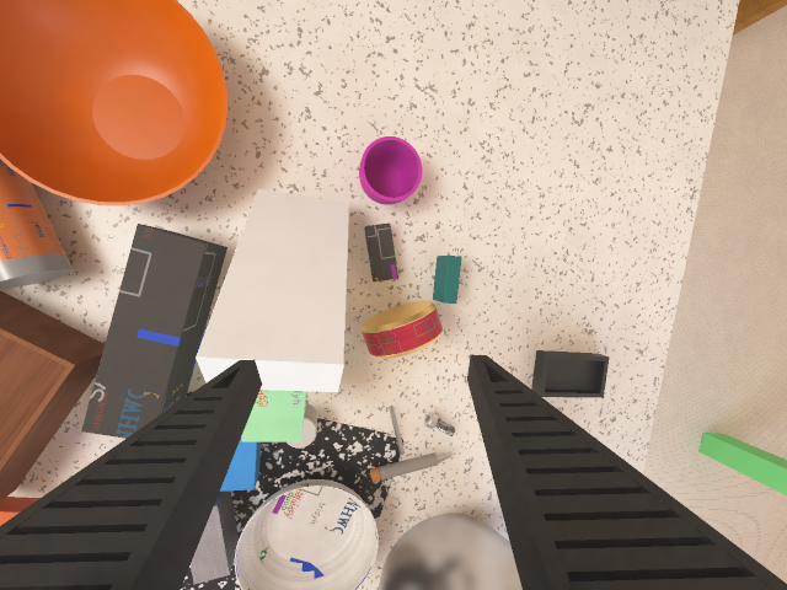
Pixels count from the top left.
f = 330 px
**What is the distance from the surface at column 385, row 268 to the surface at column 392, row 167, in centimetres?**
12

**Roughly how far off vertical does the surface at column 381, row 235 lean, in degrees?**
90

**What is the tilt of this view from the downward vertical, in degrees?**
13

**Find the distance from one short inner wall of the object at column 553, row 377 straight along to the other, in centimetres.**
9

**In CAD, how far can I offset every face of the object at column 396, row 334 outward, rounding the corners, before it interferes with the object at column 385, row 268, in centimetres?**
3

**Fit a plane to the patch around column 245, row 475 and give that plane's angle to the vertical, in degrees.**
90

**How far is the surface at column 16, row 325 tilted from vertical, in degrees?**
0

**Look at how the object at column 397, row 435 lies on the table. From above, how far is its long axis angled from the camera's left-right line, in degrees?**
77

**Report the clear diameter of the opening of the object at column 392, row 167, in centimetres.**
6

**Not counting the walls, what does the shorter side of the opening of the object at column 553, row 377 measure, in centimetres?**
5

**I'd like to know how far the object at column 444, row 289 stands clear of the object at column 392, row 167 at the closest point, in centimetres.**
8

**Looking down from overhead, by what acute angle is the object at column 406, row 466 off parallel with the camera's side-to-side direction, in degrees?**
8

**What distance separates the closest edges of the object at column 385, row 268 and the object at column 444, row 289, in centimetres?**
5

